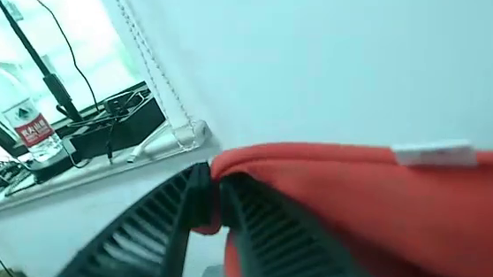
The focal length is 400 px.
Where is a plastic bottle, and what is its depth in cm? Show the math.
Location: (8, 94)
Edges: (6, 118), (31, 100)
Size in pixels = √((31 − 6)² + (118 − 100)²) = 31 px
Physical size ≈ 6.7 cm
Distance = focal length × physical size ÷ size in pixels = 400 × 6.7 ÷ 31 = 86.5 cm
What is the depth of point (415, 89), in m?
0.518
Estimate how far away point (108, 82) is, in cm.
87.2
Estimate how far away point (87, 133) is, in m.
0.807
